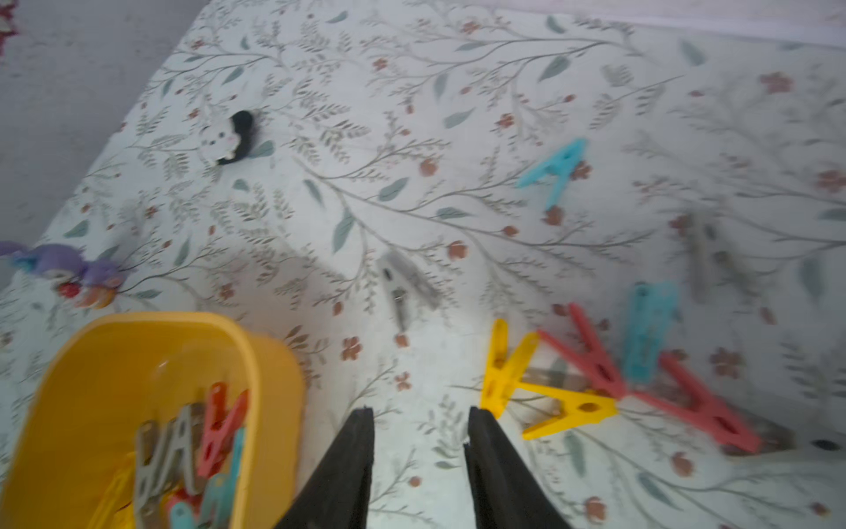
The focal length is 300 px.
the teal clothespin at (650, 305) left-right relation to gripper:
right
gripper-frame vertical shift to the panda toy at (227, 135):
up by 6.1 cm
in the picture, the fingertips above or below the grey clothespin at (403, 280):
below
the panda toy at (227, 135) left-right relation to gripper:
left
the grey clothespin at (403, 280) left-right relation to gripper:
left
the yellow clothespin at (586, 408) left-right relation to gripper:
right
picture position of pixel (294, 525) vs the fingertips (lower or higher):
lower
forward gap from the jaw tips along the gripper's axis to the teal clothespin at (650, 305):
9.5 cm
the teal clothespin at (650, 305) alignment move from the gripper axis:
right by 14.6 cm, down by 2.1 cm
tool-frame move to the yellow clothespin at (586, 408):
right by 9.7 cm, down by 6.3 cm, forward by 5.8 cm
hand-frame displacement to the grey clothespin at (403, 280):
left by 1.3 cm, down by 2.7 cm, forward by 13.6 cm
